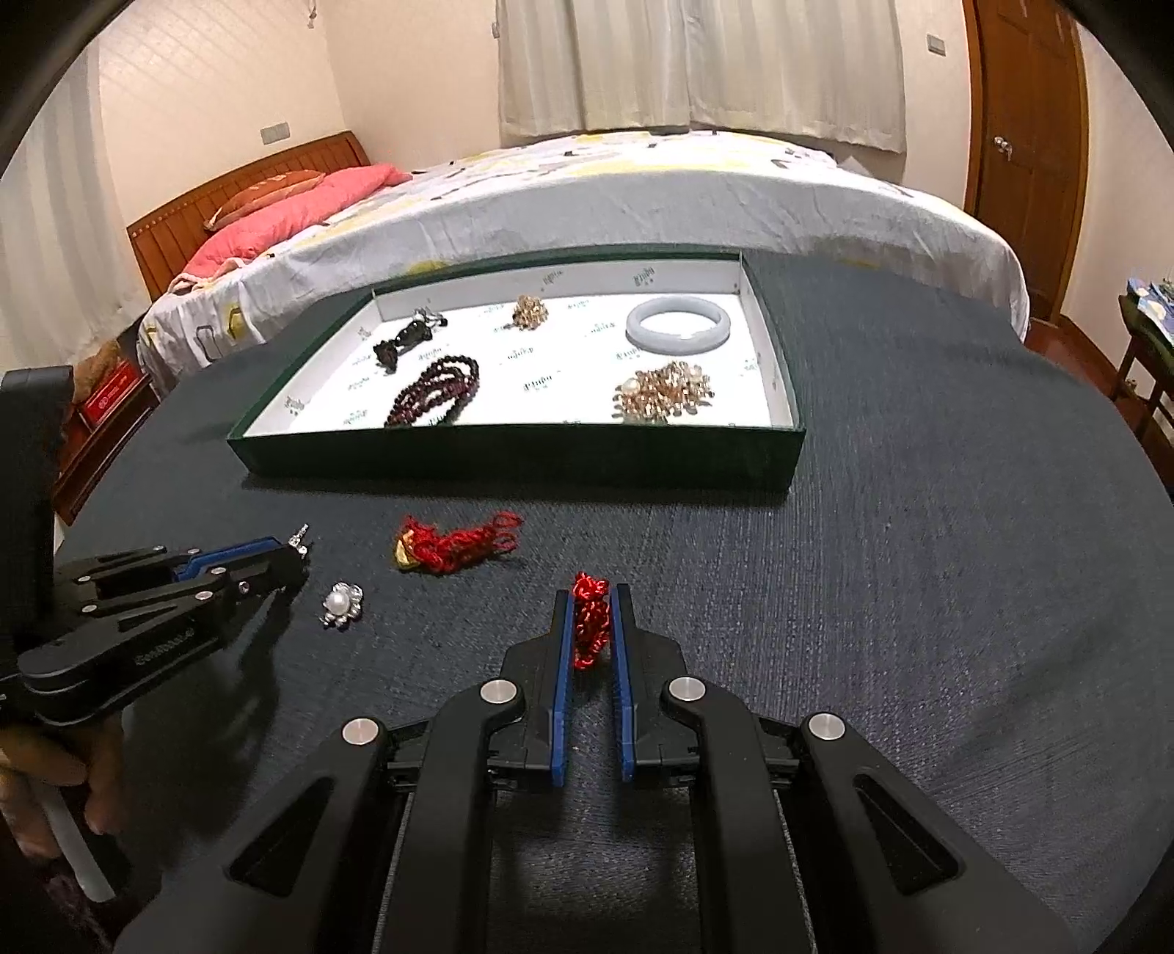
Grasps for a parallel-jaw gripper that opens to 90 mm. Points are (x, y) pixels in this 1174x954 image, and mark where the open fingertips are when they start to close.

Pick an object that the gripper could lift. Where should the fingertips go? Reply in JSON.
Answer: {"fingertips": [[382, 539], [553, 547]]}

